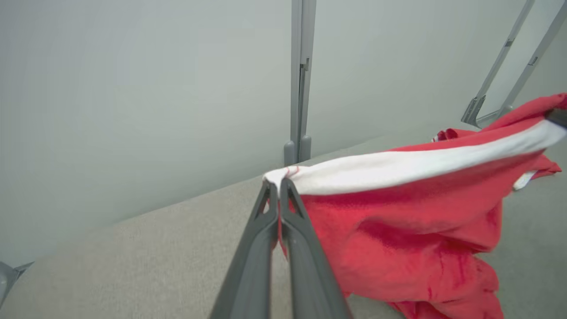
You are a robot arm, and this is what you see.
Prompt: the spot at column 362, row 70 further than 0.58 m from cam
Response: yes

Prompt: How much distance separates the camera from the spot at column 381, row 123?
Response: about 0.930 m

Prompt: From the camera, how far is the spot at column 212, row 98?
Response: about 0.569 m

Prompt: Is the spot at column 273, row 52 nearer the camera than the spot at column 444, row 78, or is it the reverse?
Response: the spot at column 273, row 52

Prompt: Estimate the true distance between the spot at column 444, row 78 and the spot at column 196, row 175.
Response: about 1.072 m

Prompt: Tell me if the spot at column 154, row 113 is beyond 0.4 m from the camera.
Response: yes

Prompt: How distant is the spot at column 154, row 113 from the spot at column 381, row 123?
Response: about 0.838 m

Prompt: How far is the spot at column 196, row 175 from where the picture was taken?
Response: about 0.684 m

